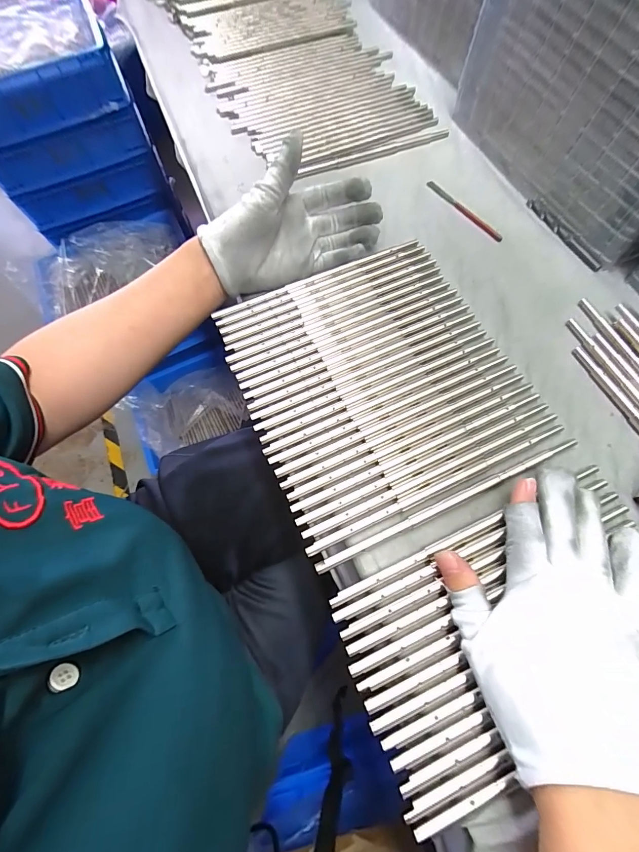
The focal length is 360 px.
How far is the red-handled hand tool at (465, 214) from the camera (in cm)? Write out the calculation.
Opposite edges: (427, 181), (501, 241)
Physical size across the line of sight ≈ 10.1 cm
Size in pixels = √((501 - 427)² + (241 - 181)²) = 95 px
Depth = focal length · physical size / size in pixels = 360 · 10.1 / 95 = 38.3 cm
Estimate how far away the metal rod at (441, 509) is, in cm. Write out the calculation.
Opposite edges: (315, 569), (575, 442)
Physical size across the line of sight ≈ 20.8 cm
Size in pixels = √((575 - 315)² + (569 - 442)²) = 289 px
Depth = focal length · physical size / size in pixels = 360 · 20.8 / 289 = 25.9 cm
